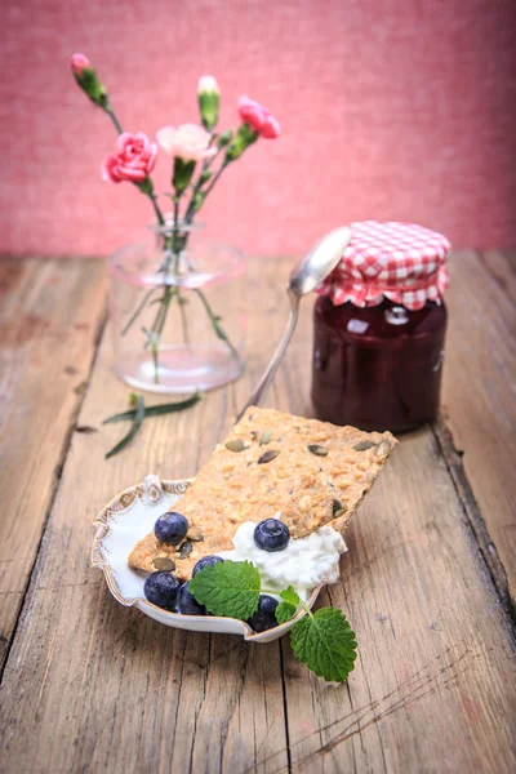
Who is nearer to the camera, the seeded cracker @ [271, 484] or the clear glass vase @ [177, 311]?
The seeded cracker
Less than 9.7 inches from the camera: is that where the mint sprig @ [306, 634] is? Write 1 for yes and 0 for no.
0
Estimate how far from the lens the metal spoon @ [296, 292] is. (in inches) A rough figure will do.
26 inches
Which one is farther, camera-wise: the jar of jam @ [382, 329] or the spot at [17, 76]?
The spot at [17, 76]
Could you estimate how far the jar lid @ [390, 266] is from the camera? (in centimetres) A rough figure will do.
62 centimetres
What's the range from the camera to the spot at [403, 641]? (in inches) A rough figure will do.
21 inches
